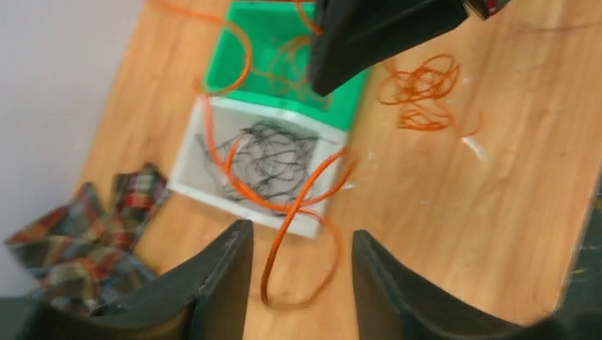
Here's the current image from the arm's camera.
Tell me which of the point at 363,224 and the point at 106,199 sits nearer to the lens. The point at 363,224 is closer.
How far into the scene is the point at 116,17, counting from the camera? Approximately 0.712m.
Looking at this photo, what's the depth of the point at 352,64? It's roughly 0.210m from the lens.
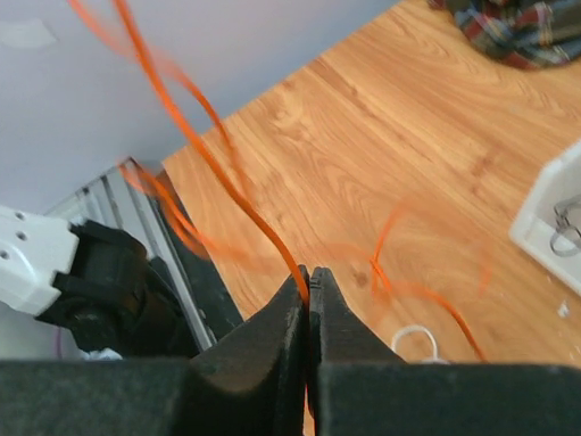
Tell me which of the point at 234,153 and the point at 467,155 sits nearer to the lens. The point at 467,155 is closer.
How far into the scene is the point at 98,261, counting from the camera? Approximately 0.400m.
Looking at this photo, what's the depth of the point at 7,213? It's roughly 0.372m from the lens.
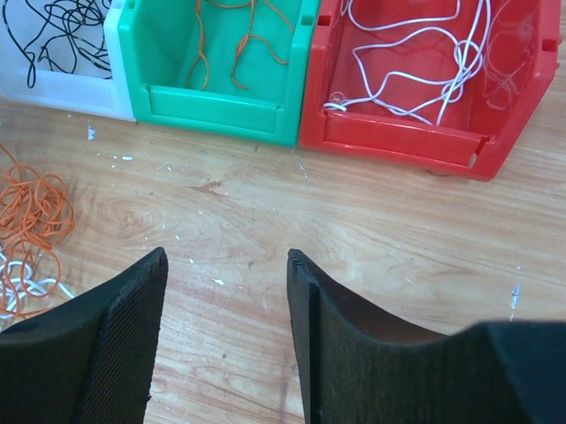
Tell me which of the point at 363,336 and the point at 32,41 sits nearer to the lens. The point at 363,336 is closer.
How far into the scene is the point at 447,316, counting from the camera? Approximately 0.255m.
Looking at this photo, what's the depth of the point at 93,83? It's roughly 0.258m from the lens.
